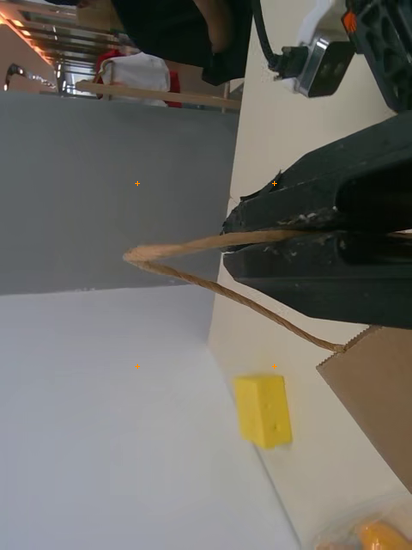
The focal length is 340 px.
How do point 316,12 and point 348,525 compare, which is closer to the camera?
Point 316,12.
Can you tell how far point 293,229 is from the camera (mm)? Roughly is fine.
63 millimetres.
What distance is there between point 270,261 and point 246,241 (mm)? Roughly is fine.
7 millimetres.
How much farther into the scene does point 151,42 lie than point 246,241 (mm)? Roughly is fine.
882 millimetres.
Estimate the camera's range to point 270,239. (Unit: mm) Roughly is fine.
66 millimetres.
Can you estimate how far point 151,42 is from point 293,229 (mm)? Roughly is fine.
1113 millimetres.
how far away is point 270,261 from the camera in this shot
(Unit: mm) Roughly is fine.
66 millimetres.
